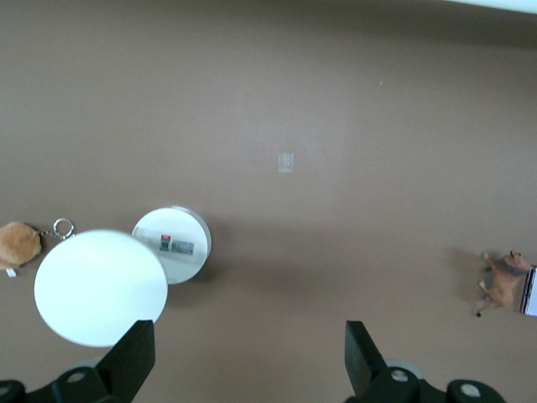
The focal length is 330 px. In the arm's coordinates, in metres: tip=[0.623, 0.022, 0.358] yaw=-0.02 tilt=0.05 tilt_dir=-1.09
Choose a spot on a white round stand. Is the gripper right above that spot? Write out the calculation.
White round stand: at (101, 281)
Where the gripper would land: (259, 213)
Offset right in the picture ≈ -0.147 m
Offset up in the picture ≈ -0.027 m
Picture right, in the arm's axes = (cos(yaw), sin(yaw)) = (cos(-0.02), sin(-0.02)) = (1.000, -0.020)
Picture up, in the arm's axes = (-sin(yaw), cos(yaw)) = (0.020, 1.000)
Move = offset right × picture right + offset up × picture up = -0.147 × (1.000, -0.020) + (-0.027) × (0.020, 1.000) = (-0.148, -0.024) m
New position = tip + move = (0.623, 0.022) + (-0.148, -0.024) = (0.475, -0.002) m
Length of the move = √((-0.148)² + (-0.024)²) = 0.150 m
Lined up (within 0.02 m)? 0.150 ≥ 0.02, so no
